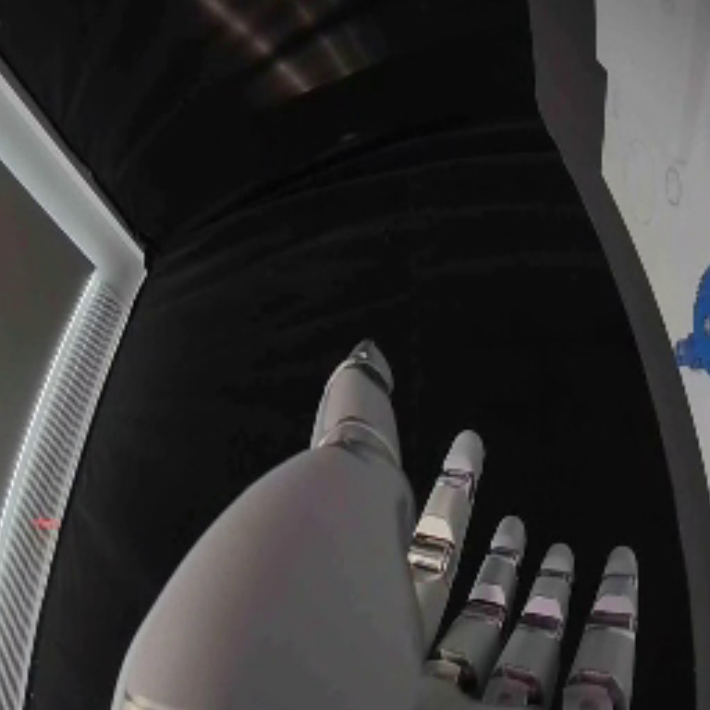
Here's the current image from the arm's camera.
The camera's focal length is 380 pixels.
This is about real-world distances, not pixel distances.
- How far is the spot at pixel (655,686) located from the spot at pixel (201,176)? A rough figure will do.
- It's about 181 cm.
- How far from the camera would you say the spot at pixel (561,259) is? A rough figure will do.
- That's 82 cm.
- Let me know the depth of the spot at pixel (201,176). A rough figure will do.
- 144 cm or so.
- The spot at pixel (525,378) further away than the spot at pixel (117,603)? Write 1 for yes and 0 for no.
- 0
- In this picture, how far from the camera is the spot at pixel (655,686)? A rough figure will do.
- Looks like 37 cm.
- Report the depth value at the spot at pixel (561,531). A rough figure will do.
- Roughly 56 cm from the viewpoint.
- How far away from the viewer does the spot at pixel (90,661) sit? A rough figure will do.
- The spot at pixel (90,661) sits about 74 cm away.
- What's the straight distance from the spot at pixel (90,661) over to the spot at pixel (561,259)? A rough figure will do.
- They're about 150 cm apart.
